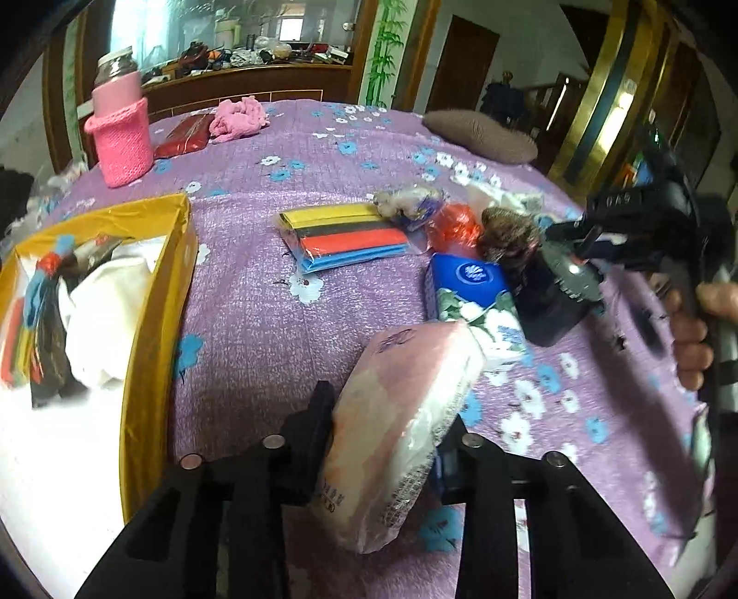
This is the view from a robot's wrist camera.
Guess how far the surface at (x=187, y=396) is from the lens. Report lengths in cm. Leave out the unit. 11.4
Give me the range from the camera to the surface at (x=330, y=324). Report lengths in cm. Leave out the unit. 15.7
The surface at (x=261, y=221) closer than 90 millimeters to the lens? no
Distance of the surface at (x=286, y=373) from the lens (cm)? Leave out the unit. 13.4
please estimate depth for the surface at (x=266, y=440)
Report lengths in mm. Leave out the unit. 78
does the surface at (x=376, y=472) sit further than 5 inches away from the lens no
